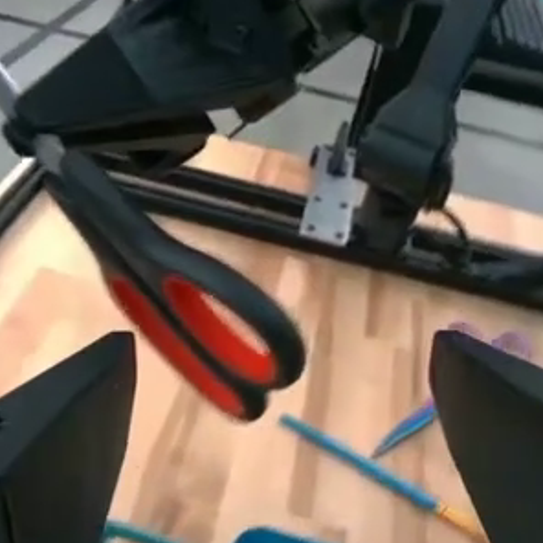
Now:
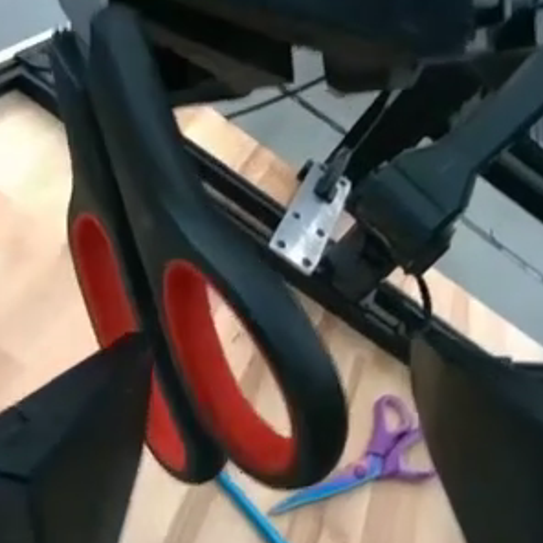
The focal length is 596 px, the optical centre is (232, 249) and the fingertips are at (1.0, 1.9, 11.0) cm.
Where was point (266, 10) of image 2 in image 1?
[165, 106]
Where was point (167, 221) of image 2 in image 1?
[150, 258]
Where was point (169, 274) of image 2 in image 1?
[168, 290]
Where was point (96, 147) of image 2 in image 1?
[95, 234]
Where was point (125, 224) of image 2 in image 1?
[133, 272]
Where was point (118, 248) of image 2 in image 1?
[139, 288]
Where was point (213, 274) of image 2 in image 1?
[191, 279]
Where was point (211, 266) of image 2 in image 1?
[187, 275]
